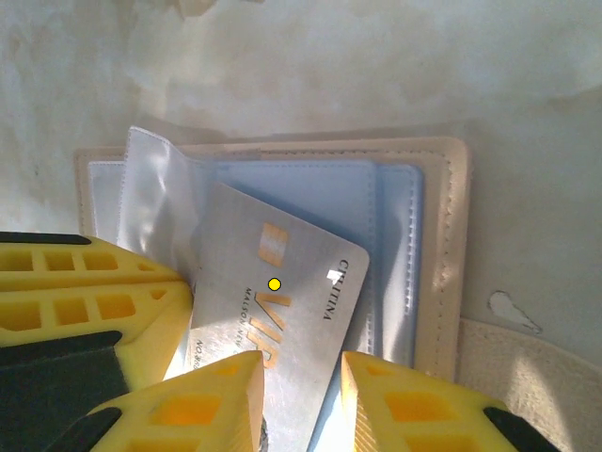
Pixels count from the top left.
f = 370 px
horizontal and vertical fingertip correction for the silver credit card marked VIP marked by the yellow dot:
Left by 0.8 cm, up by 1.2 cm
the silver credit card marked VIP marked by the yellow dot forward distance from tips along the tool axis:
2.0 cm
